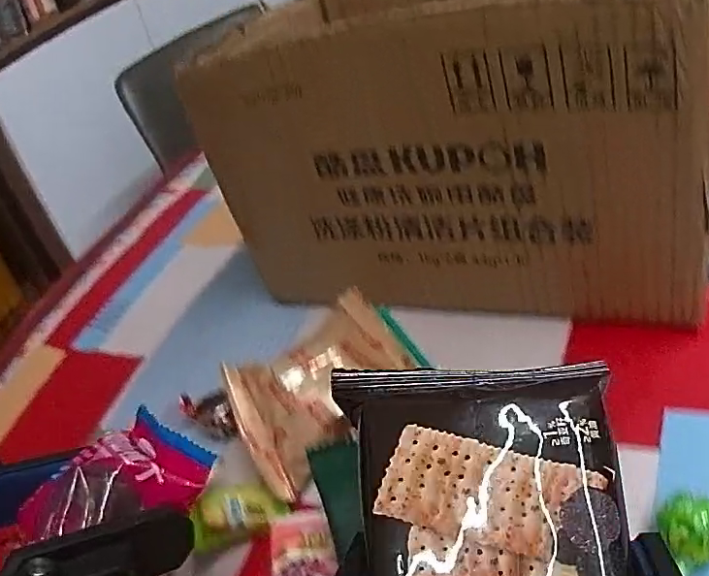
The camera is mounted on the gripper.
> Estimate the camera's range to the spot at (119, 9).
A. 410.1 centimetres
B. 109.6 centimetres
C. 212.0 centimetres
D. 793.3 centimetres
B
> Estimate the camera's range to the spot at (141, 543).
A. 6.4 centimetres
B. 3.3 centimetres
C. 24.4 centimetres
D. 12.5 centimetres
D
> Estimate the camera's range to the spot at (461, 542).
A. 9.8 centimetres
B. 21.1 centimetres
A
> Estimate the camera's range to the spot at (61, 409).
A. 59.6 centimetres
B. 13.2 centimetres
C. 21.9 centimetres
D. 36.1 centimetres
D
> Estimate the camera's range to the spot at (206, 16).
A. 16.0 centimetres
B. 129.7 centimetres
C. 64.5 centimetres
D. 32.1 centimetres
B
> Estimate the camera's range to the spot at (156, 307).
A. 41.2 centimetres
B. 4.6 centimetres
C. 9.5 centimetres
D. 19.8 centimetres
A
